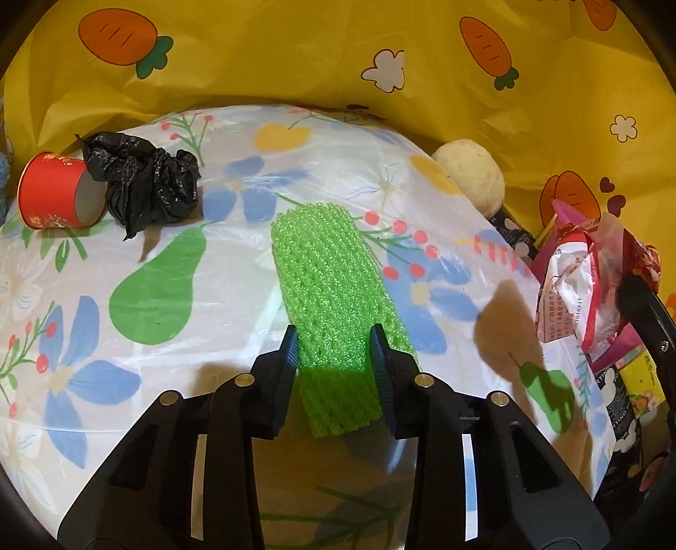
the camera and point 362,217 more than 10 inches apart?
Nope
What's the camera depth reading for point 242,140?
About 9.6 inches
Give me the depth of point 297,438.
About 3.8 inches
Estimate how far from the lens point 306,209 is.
About 7.0 inches
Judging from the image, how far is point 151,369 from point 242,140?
About 9.5 inches
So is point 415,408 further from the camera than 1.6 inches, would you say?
Yep
